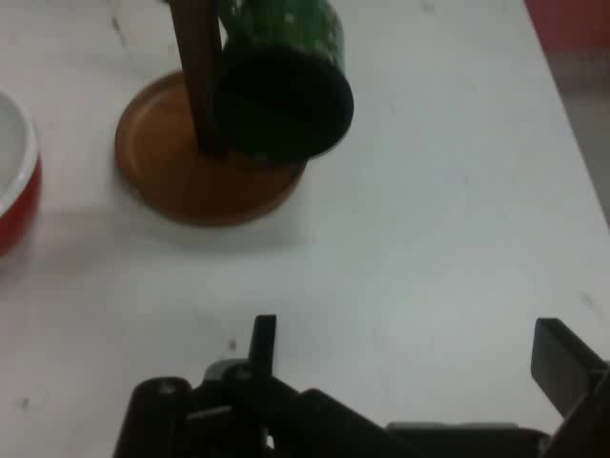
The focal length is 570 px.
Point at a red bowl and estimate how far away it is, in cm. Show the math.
Position in the image: (14, 182)
Edge pixels: (20, 107), (20, 239)
Apparent size = 239 − 107 = 132 px
Real size ≈ 9.4 cm
Distance = focal length × real size ÷ apparent size = 570 × 9.4 ÷ 132 = 40.6 cm
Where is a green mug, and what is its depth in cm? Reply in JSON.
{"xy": [281, 91], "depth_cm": 38.8}
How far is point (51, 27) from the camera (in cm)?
52.2
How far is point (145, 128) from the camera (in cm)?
44.9
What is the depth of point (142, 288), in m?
0.400
